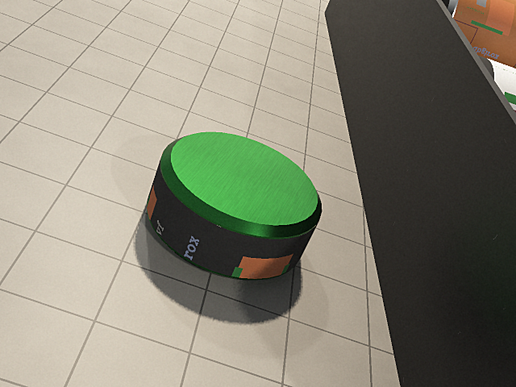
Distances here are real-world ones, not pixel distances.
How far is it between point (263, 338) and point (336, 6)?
46.1 cm

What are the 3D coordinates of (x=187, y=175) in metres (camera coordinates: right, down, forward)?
(-0.033, -0.009, 0.328)

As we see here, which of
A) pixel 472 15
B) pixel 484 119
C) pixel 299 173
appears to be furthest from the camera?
pixel 472 15

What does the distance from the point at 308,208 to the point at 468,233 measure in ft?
0.26

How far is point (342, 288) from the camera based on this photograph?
14.10 inches

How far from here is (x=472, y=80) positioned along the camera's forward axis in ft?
1.10

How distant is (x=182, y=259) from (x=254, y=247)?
3.8cm

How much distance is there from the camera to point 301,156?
0.46 m

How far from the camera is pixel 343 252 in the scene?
1.263 feet

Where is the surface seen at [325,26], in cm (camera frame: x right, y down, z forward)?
(6.8, -16.9, 70.3)

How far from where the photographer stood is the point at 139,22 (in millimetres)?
547

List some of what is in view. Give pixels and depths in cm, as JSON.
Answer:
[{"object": "can", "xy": [232, 205], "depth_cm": 32.0}]

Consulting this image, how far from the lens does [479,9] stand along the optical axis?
52.1 centimetres

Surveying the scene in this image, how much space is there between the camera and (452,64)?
0.36 meters

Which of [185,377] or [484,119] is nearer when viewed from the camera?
[185,377]

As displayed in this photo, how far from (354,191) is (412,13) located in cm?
12.2

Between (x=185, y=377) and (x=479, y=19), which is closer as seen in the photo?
(x=185, y=377)

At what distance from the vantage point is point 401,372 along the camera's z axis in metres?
0.32
